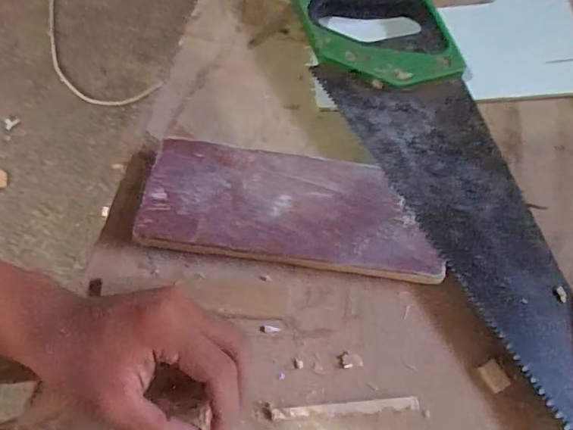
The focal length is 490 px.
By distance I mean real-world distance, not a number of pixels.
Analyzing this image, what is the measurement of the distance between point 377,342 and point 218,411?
0.407ft

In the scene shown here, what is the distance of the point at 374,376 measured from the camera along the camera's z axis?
12.97 inches

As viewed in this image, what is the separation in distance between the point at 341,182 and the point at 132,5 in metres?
1.340

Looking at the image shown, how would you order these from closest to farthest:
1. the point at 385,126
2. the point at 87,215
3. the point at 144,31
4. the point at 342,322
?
the point at 342,322
the point at 385,126
the point at 87,215
the point at 144,31

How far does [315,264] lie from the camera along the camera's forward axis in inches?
13.77

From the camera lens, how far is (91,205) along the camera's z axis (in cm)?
123.0

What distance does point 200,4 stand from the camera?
1.501 ft

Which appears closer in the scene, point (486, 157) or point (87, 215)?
point (486, 157)

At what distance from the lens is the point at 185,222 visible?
354mm

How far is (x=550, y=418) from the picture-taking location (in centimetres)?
30.7

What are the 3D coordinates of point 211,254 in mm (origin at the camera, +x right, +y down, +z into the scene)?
(-55, 29, 357)

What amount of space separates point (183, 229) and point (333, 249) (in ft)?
0.357

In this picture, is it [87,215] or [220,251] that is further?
[87,215]

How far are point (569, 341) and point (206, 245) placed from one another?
25.3 centimetres

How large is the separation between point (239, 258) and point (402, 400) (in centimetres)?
14.7

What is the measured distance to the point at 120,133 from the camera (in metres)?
1.291

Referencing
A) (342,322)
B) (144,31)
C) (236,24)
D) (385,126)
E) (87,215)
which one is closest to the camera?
(342,322)

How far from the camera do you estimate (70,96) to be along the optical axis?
1352 mm

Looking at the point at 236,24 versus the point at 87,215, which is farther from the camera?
the point at 87,215

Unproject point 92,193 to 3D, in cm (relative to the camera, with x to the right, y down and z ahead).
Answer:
(-49.4, -5.5, 123.6)

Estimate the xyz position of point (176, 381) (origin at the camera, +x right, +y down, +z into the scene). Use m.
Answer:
(-0.071, 0.108, 0.317)

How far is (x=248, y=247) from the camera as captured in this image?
1.143ft

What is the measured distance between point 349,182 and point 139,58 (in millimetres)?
1183
